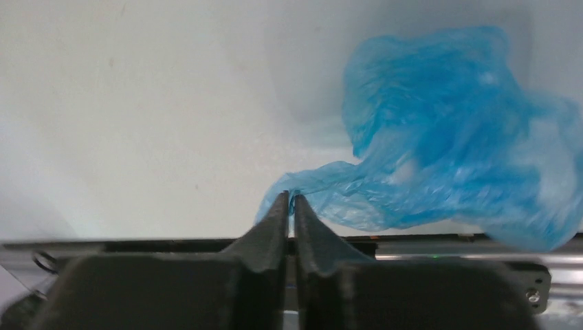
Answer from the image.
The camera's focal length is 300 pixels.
[INFO] the bag seen at x=447, y=151 depth (from camera): 0.206 meters
[INFO] the point at x=18, y=115 camera distance: 0.382 meters
